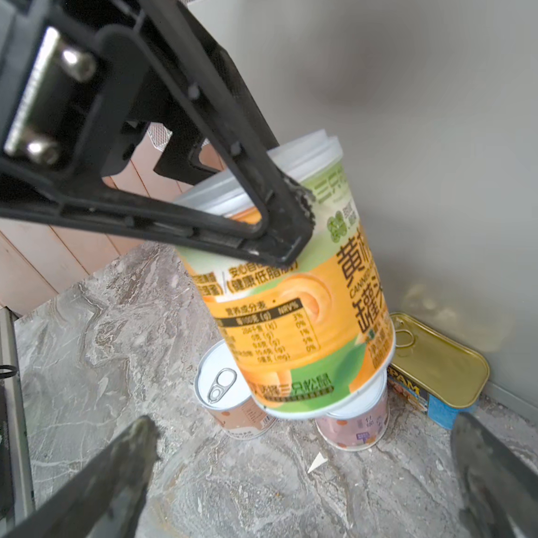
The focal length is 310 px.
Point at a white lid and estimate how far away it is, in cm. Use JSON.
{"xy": [300, 158], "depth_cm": 10.1}
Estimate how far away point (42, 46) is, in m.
0.06
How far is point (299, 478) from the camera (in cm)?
27.7
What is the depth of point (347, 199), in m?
0.11
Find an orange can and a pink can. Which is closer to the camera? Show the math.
Orange can: pixel (311, 312), depth ≈ 10.1 cm
Pink can: pixel (353, 424), depth ≈ 25.6 cm
Compare the depths: 10.1 < 25.6
Answer: orange can
